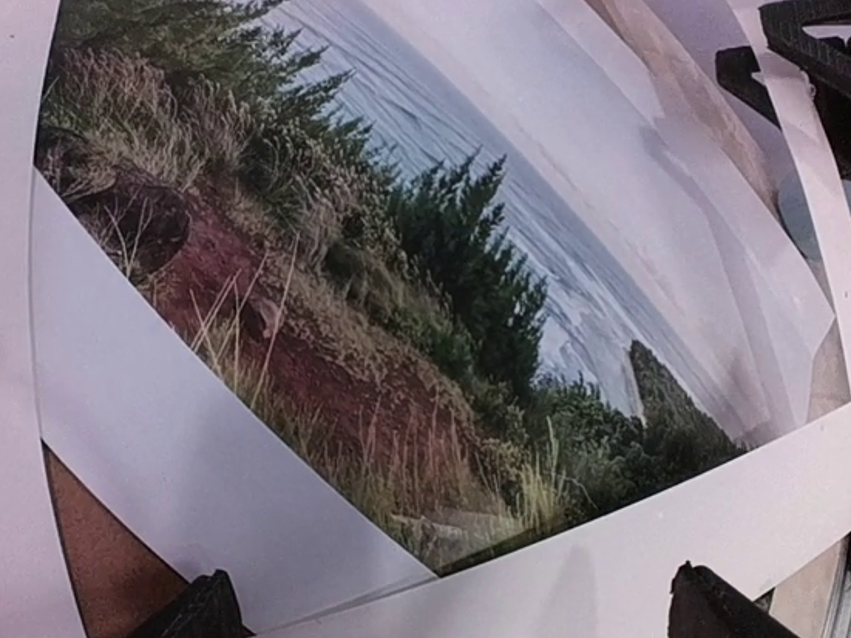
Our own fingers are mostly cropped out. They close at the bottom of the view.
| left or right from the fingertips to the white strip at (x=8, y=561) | Left |
